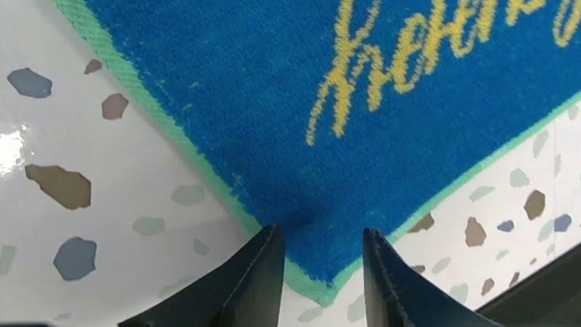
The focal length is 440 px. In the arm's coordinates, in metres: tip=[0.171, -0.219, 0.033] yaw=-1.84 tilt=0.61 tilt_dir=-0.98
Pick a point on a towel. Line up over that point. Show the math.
Towel: at (342, 47)
Going straight down, the gripper lands at: (301, 208)
Offset right in the picture ≈ 0.016 m
Offset up in the picture ≈ 0.058 m
Picture right, in the arm's axes = (cos(yaw), sin(yaw)) = (cos(-1.84), sin(-1.84)) = (-0.266, -0.964)
Picture up, in the arm's axes = (-sin(yaw), cos(yaw)) = (0.964, -0.266)
Move = offset right × picture right + offset up × picture up = 0.016 × (-0.266, -0.964) + 0.058 × (0.964, -0.266) = (0.052, -0.031) m
Goal = tip + move = (0.171, -0.219) + (0.052, -0.031) = (0.223, -0.250) m
Distance to move = √(0.052² + (-0.031)²) = 0.061 m
Already lined up (within 0.02 m)? 0.061 ≥ 0.02, so no
